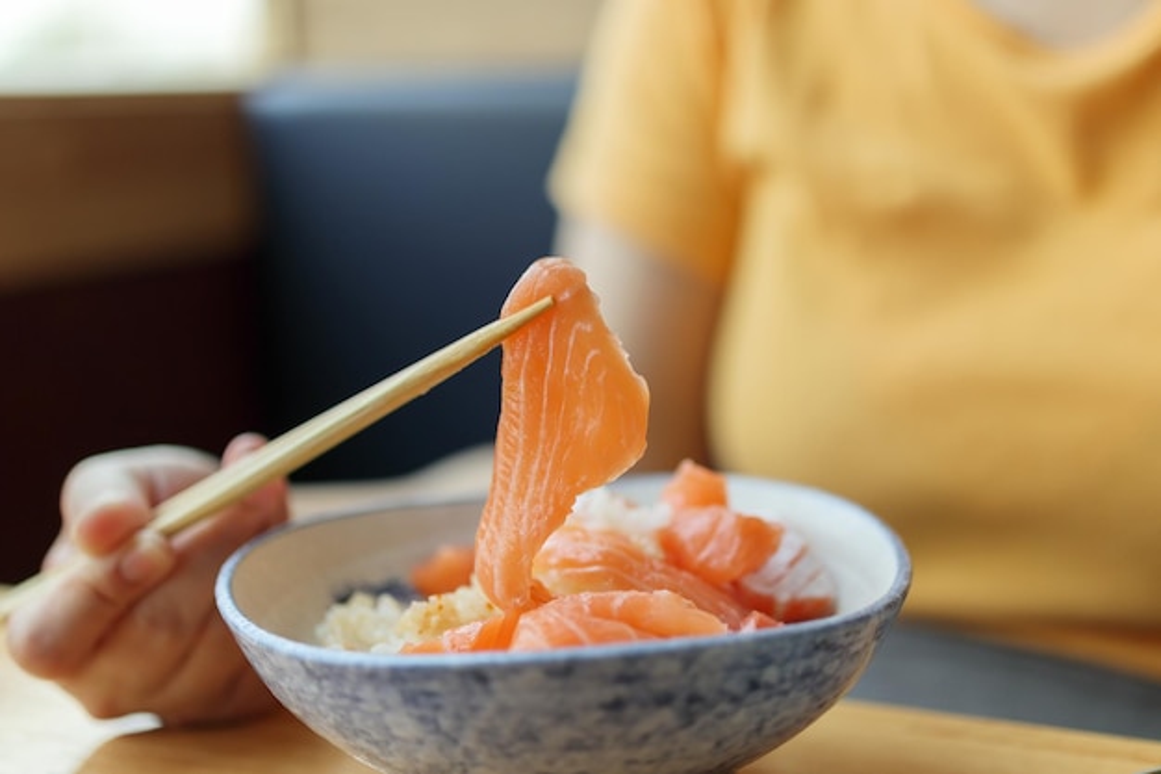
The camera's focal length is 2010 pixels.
What's the camera's distance to the salmon slice held by chopsticks at pixel (553, 425) in centimetres? Roughly is fine.
=> 47 cm.
What's the camera's distance to point (744, 555) in centimetres? Roughly is fine.
=> 50 cm.
What's the camera's distance to point (32, 626) in centimetres? Roughly is fine.
=> 52 cm.
